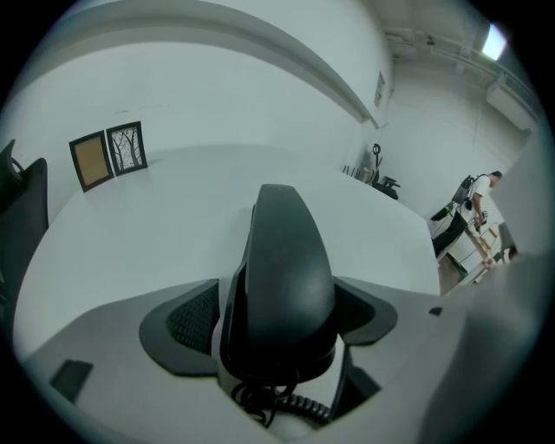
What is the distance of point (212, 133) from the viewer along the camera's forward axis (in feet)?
1.838

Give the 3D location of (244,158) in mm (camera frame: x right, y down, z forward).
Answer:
(-122, -230, 444)

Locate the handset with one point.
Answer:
(283, 269)

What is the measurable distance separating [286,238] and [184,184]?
258mm

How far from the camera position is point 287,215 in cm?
11.9

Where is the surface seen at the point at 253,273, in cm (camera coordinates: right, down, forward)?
(-1.6, 3.6, 8.5)

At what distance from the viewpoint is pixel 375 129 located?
1.693 meters

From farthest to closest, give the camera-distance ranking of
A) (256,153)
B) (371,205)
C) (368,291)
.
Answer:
(256,153), (371,205), (368,291)

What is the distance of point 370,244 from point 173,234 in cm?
28.0

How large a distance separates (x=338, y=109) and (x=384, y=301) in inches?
65.33

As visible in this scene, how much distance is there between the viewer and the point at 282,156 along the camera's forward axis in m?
0.564

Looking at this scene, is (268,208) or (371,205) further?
(371,205)

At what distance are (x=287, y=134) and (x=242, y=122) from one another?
14.92 inches

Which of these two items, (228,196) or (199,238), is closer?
(199,238)

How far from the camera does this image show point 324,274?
9.0 cm

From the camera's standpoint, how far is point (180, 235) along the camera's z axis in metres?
0.138

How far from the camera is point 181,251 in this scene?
121mm

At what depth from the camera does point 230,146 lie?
590 mm

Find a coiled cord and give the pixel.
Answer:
(283,406)
